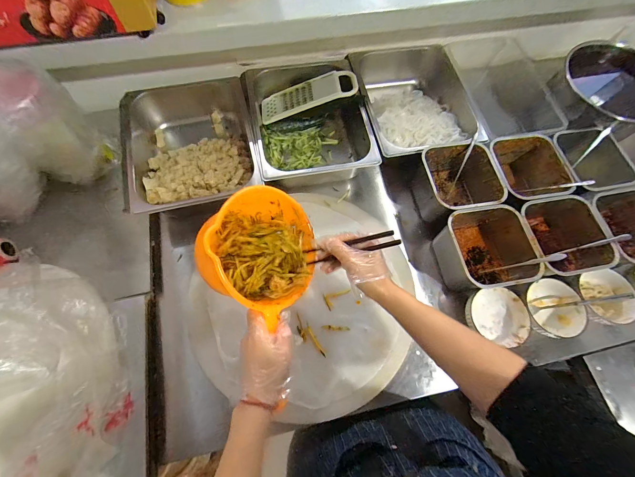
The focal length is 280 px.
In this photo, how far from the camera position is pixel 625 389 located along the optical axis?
554mm

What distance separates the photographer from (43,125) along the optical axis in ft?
1.620

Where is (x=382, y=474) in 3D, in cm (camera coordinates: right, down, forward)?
(8.6, 31.4, 37.6)

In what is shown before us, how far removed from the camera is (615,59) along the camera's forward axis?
2.385 ft

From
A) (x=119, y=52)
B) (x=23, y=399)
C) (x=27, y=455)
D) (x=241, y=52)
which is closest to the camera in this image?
(x=27, y=455)

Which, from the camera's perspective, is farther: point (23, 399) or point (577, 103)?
point (577, 103)

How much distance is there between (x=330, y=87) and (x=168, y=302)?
25.72 inches

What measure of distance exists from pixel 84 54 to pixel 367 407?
86.4cm

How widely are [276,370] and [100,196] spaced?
0.555 meters

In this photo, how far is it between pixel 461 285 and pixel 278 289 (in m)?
0.403

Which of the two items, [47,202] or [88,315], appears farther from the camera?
[47,202]

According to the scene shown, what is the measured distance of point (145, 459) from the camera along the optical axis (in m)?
0.470

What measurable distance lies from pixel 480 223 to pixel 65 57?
89.5cm

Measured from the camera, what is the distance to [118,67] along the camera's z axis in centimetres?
59.9

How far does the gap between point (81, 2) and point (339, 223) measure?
0.578 m

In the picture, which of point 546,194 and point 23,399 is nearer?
point 23,399

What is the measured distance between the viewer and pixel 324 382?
531 millimetres

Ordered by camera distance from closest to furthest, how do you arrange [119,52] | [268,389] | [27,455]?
[268,389] < [27,455] < [119,52]

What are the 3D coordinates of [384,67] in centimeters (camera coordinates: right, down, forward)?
(18.8, -47.5, 78.7)

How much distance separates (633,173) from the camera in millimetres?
617

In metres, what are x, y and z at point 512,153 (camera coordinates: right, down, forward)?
(0.461, -0.200, 0.668)

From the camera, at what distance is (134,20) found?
477mm

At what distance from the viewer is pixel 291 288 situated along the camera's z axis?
1.459ft
